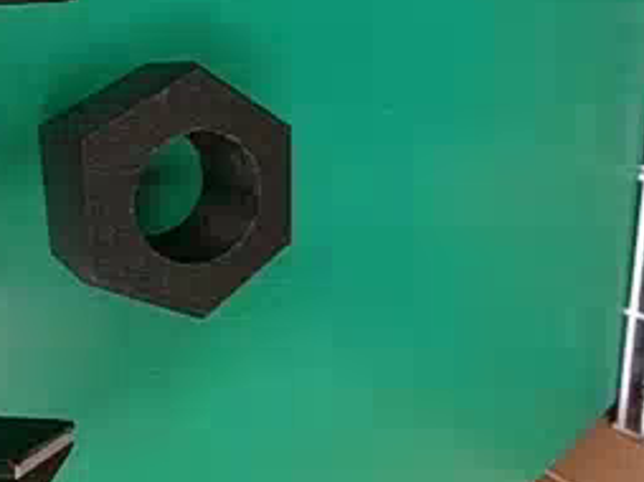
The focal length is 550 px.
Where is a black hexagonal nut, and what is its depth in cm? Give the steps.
Position in the image: (183, 267)
Opposite edges: (46, 190), (290, 190)
Span in pixels = 290 - 46 = 244 px
Physical span ≈ 9.2 cm
Distance from the camera = focal length * physical span / span in pixels = 550 * 9.2 / 244 = 20.7 cm
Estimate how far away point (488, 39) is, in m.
0.380
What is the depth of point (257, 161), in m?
0.220
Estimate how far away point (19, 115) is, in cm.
20.5
